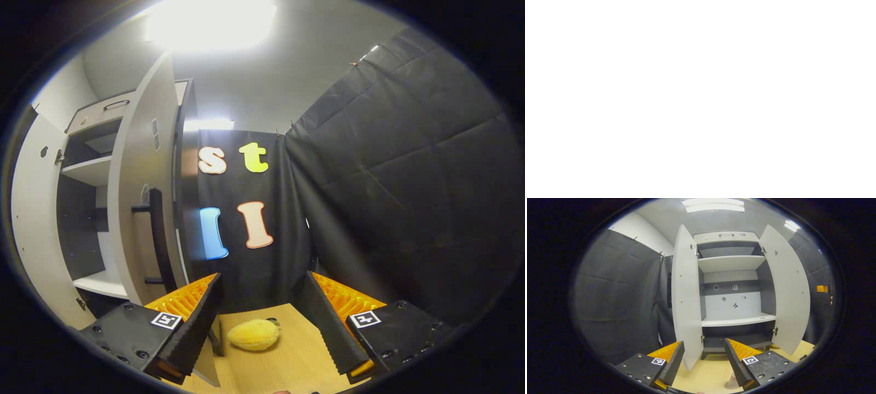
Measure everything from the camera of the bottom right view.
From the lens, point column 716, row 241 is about 0.51 m away.
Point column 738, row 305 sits 0.71 m from the camera.
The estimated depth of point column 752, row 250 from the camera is 0.56 m.
